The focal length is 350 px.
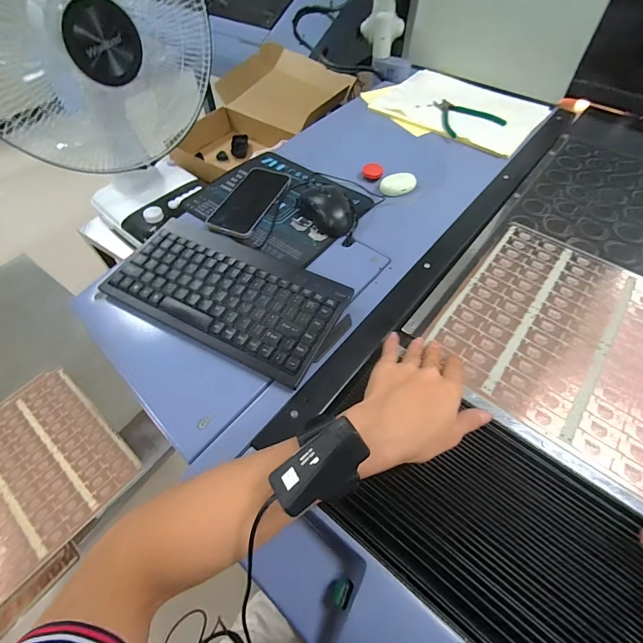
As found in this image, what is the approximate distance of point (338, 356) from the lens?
41.1cm

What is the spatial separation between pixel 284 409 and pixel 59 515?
0.48 meters

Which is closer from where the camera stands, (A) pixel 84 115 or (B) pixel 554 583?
(B) pixel 554 583

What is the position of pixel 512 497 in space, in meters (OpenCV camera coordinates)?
(0.178, 0.164, 0.327)

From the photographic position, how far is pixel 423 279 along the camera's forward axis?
0.48 m

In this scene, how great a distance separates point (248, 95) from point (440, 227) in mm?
1013

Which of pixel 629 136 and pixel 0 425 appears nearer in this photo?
pixel 0 425

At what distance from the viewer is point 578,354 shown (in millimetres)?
409

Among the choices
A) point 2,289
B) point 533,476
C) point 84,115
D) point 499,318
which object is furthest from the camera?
point 2,289

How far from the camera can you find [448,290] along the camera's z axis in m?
0.47

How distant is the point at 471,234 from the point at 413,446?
366 millimetres

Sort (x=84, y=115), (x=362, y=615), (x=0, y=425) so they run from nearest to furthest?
(x=362, y=615), (x=0, y=425), (x=84, y=115)

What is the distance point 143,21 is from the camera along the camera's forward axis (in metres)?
0.69

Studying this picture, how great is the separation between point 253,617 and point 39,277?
87.1cm

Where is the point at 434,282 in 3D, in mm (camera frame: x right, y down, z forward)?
(152, -53, 474)

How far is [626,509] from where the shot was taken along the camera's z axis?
313 mm

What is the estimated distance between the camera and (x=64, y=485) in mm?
588

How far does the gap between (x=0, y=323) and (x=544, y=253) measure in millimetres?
1105

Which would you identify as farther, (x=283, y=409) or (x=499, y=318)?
(x=499, y=318)

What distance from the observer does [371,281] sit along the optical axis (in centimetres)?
47.6

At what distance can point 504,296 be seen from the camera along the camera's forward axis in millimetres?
461

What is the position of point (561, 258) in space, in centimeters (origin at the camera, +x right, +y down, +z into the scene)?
(33.9, -8.9, 49.8)

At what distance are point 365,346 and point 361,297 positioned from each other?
0.240 ft
